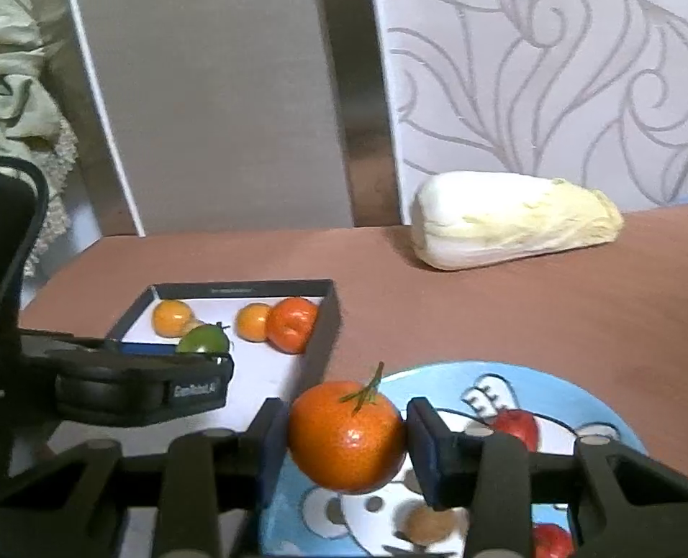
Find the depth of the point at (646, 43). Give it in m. 0.506 m
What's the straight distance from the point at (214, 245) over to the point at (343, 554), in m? 0.405 m
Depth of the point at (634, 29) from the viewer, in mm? 500 mm
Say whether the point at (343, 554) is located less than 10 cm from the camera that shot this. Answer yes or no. no
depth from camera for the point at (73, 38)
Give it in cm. 51.7 cm
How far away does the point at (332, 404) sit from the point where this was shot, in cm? 13.6 cm
